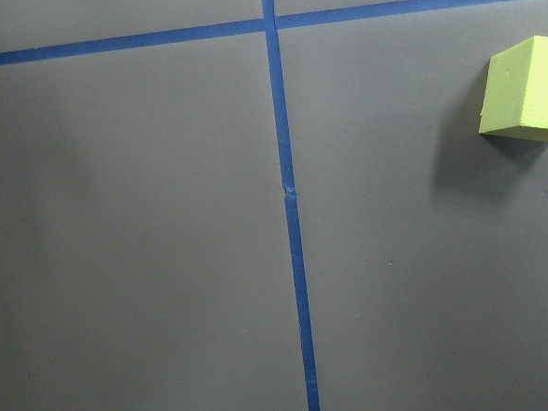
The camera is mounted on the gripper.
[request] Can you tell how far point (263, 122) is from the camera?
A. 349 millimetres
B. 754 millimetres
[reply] A
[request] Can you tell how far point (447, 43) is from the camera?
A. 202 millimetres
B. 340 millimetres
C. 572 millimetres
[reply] B
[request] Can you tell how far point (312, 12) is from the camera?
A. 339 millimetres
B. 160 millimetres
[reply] A
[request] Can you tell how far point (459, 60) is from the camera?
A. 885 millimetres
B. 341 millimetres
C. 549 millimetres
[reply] B
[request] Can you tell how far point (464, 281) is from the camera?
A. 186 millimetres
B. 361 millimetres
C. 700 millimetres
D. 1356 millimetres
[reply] B
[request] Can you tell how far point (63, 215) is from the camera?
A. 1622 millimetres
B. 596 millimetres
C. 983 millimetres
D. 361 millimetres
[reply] D
